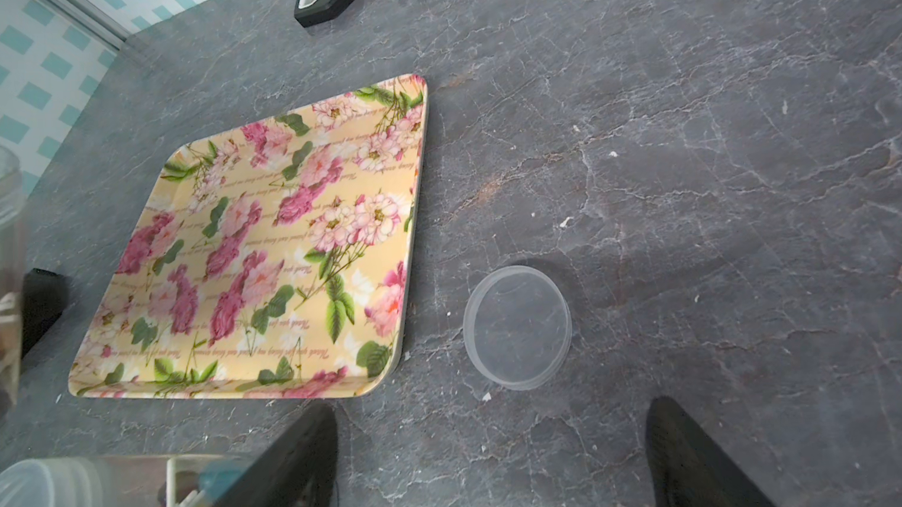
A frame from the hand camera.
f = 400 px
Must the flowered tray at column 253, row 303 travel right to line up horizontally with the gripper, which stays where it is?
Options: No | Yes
Yes
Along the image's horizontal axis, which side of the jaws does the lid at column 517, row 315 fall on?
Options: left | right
right
